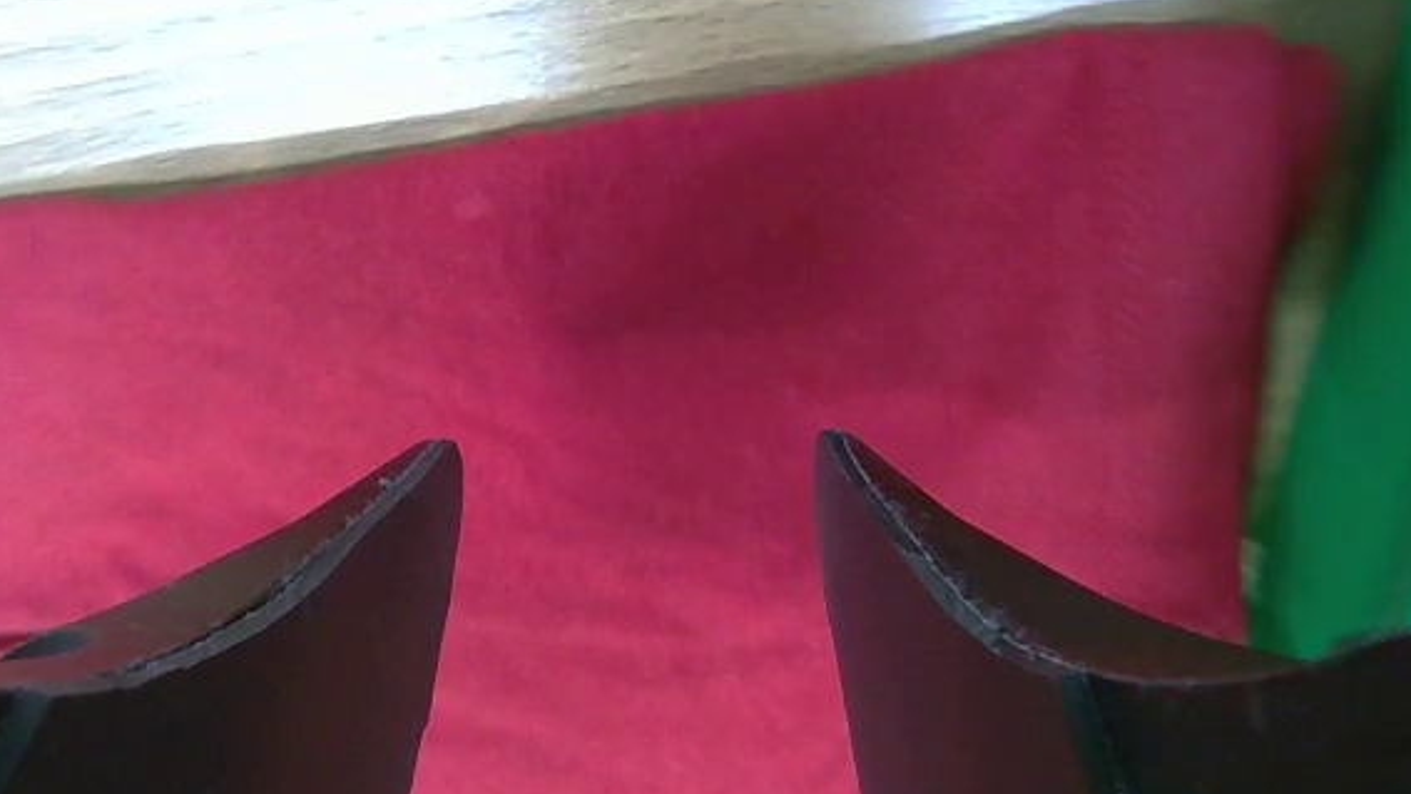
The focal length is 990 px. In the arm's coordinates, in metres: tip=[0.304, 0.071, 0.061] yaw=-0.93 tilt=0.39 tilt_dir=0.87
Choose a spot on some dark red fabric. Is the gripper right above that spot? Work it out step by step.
Dark red fabric: pixel (994, 262)
Where the gripper would land: (655, 358)
Offset right in the picture ≈ 0.056 m
Offset up in the picture ≈ 0.020 m
Picture right, in the arm's axes = (cos(yaw), sin(yaw)) = (cos(-0.93), sin(-0.93)) = (0.598, -0.802)
Picture up, in the arm's axes = (-sin(yaw), cos(yaw)) = (0.802, 0.598)
Move = offset right × picture right + offset up × picture up = 0.056 × (0.598, -0.802) + 0.020 × (0.802, 0.598) = (0.050, -0.033) m
Target = tip + move = (0.304, 0.071) + (0.050, -0.033) = (0.354, 0.038) m
Distance to move = √(0.050² + (-0.033)²) = 0.060 m
Lined up (within 0.02 m)? 0.060 ≥ 0.02, so no
